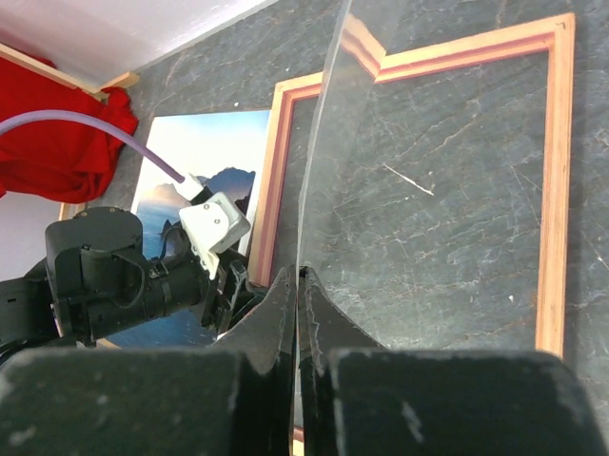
What's the depth to the surface at [109, 229]? -> 33.2 cm.
Tell me which of the surface at [475, 282] and the surface at [130, 84] sits nearer to the lens. -> The surface at [475, 282].
Relative to the camera, is the surface at [279, 423] nearer than the surface at [59, 100]? -> Yep.
